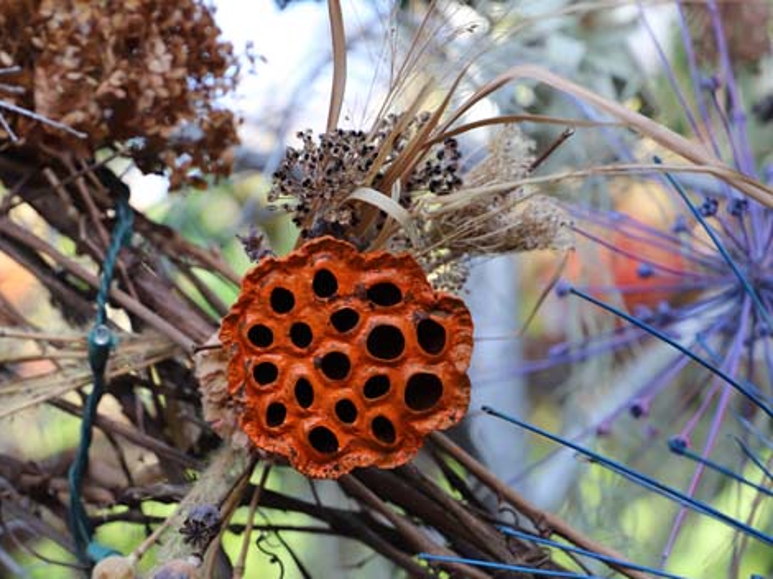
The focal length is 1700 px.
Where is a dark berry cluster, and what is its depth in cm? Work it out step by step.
Position in the image: (354, 170)
Endpoints: (268, 196), (458, 148)
Apparent size = √((458 − 268)² + (196 − 148)²) = 196 px
Actual size ≈ 6.7 cm
Depth = focal length × actual size ÷ apparent size = 1700 × 6.7 ÷ 196 = 58.1 cm
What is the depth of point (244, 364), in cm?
58.0
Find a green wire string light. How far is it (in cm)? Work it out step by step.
Position in the image: (97, 385)
Endpoints: (78, 556), (120, 185)
Apparent size = √((120 − 78)² + (556 − 185)²) = 373 px
Actual size ≈ 14.1 cm
Depth = focal length × actual size ÷ apparent size = 1700 × 14.1 ÷ 373 = 64.3 cm
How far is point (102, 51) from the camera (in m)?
0.670
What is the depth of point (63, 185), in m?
0.687
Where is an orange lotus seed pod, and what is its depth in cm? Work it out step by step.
Position in the image: (346, 356)
Endpoints: (221, 336), (467, 379)
Apparent size = √((467 − 221)² + (379 − 336)²) = 250 px
Actual size ≈ 8.3 cm
Depth = focal length × actual size ÷ apparent size = 1700 × 8.3 ÷ 250 = 56.4 cm
